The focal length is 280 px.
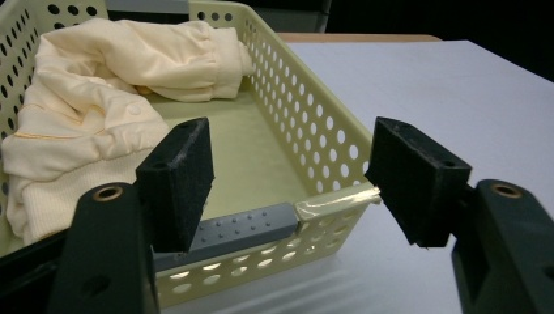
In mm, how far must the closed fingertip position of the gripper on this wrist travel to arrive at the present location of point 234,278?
93

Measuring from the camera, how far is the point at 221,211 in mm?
207

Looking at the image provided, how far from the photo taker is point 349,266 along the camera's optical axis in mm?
191

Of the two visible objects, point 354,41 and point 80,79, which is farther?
point 354,41

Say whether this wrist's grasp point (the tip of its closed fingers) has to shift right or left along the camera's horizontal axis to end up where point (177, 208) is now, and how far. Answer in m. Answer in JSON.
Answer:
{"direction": "left", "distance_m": 0.031}

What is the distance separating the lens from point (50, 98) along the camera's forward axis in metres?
0.209

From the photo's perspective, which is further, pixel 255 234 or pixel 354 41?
pixel 354 41

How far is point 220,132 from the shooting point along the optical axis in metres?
0.273

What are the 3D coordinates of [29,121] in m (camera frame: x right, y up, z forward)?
(-0.154, 0.023, 0.175)

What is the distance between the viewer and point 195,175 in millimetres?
88

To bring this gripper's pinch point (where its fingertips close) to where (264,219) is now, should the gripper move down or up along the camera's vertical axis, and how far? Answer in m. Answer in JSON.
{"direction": "down", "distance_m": 0.028}

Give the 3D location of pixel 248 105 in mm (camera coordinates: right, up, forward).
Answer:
(-32, 58, 317)

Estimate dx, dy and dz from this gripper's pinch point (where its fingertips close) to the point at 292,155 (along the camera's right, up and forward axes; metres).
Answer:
(0.008, -0.003, 0.140)

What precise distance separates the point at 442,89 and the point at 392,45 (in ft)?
0.580

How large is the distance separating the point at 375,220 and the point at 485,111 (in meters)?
0.308

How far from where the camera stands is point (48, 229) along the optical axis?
0.153 metres

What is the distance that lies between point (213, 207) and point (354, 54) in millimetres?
399

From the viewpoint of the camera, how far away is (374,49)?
0.531 metres

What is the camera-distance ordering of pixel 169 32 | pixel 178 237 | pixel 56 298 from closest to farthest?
pixel 56 298
pixel 178 237
pixel 169 32

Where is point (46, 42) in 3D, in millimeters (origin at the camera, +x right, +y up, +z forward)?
(-191, 95, 232)

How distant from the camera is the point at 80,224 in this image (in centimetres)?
6.2

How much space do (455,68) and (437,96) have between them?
15.5 cm

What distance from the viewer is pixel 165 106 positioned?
29.1cm

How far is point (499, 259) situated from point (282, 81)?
21.4 cm

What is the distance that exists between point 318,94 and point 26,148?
18.0 centimetres

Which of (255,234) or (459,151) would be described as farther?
(459,151)

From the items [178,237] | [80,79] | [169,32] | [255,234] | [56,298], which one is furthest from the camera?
[169,32]
